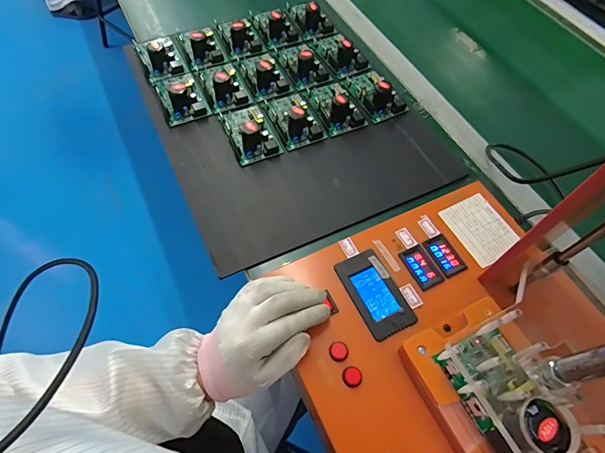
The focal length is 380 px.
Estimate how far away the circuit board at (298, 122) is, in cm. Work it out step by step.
Edge pixels: (281, 97), (308, 145)
Actual size ≈ 9.0 cm
Size in the image = √((308 - 281)² + (145 - 97)²) = 55 px
Distance from the camera = focal length · actual size / size in the image = 380 · 9.0 / 55 = 62.2 cm
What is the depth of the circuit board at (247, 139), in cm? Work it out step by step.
Edge pixels: (239, 109), (262, 160)
Actual size ≈ 8.8 cm
Size in the image = √((262 - 239)² + (160 - 109)²) = 56 px
Distance from the camera = focal length · actual size / size in the image = 380 · 8.8 / 56 = 59.7 cm
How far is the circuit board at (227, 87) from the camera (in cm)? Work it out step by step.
Edge pixels: (214, 66), (233, 109)
Actual size ≈ 8.2 cm
Size in the image = √((233 - 214)² + (109 - 66)²) = 47 px
Distance from the camera = focal length · actual size / size in the image = 380 · 8.2 / 47 = 66.3 cm
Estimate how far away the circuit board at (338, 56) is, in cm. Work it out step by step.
Edge pixels: (312, 43), (370, 68)
Actual size ≈ 11.7 cm
Size in the image = √((370 - 312)² + (68 - 43)²) = 63 px
Distance from the camera = focal length · actual size / size in the image = 380 · 11.7 / 63 = 70.6 cm
